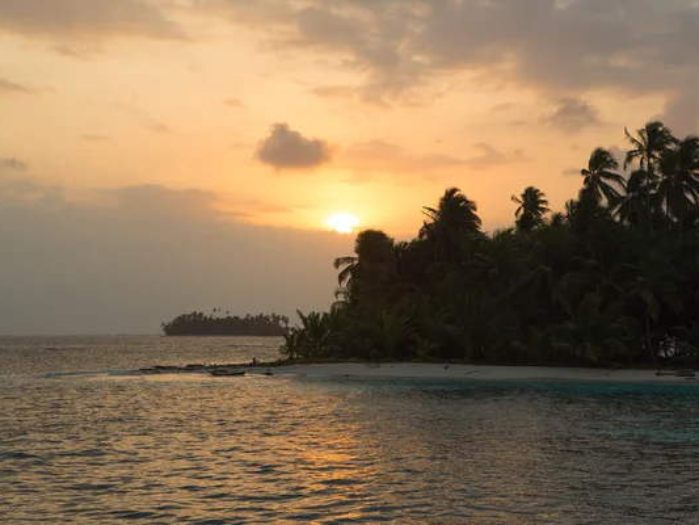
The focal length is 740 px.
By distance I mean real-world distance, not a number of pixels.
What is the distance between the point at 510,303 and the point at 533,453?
40.2 meters

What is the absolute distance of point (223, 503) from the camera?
17.4 meters

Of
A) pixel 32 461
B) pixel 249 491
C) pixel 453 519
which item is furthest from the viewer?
pixel 32 461

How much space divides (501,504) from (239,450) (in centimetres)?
1110

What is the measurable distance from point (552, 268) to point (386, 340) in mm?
17228

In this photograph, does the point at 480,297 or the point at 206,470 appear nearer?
the point at 206,470

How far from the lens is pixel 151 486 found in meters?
19.4

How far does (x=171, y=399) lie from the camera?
45.3 metres

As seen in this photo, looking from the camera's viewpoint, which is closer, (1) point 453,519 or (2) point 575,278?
(1) point 453,519

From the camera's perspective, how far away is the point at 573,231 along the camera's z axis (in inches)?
2415

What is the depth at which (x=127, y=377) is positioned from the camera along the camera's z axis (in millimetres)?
67430

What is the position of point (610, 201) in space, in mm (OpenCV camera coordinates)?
(24732, -5775, 69193)

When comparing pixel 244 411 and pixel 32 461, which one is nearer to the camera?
pixel 32 461

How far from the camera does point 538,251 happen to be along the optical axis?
203ft

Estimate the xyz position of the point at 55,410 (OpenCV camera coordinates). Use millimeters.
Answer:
(-15859, 7970, 40054)

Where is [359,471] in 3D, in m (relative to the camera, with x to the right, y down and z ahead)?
(0.31, 6.06, 21.29)

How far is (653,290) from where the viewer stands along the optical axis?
55317 mm

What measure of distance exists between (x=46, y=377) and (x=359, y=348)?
1155 inches

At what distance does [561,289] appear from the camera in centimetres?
5807

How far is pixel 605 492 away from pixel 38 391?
44.8 metres

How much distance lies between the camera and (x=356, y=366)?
65.0m

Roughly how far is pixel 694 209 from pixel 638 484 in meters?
51.0

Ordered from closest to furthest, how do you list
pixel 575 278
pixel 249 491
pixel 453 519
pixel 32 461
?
1. pixel 453 519
2. pixel 249 491
3. pixel 32 461
4. pixel 575 278
